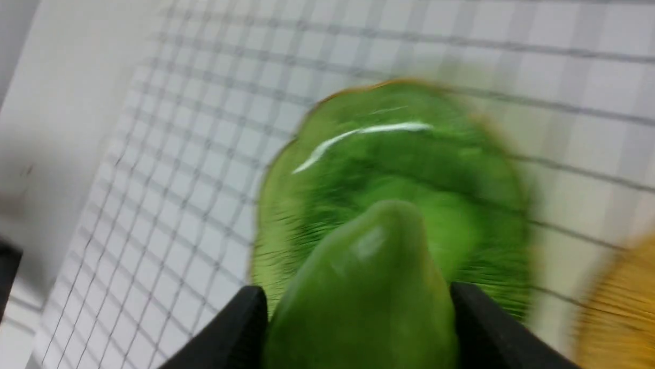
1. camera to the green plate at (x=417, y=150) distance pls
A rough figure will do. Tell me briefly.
38cm from the camera.
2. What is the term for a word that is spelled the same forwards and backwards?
Such a word is called a palindrome.
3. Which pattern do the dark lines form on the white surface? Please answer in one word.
Grid
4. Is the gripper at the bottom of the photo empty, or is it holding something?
Holding an object
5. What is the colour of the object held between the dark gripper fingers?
Bright green
